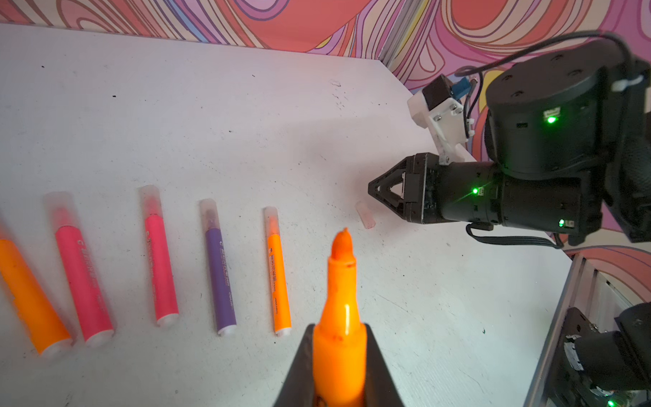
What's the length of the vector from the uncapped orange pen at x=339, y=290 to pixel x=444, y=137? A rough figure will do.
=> Approximately 25 centimeters
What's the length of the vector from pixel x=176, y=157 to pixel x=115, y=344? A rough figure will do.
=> Approximately 19 centimeters
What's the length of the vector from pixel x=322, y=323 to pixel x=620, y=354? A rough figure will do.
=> Approximately 45 centimeters
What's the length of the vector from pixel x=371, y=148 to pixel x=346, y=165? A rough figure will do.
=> Approximately 9 centimeters
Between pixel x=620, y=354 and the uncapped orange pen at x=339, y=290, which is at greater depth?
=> Pixel x=620, y=354
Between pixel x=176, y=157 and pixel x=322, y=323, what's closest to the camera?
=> Pixel x=322, y=323
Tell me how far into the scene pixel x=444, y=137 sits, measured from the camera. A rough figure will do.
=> Approximately 26 centimeters
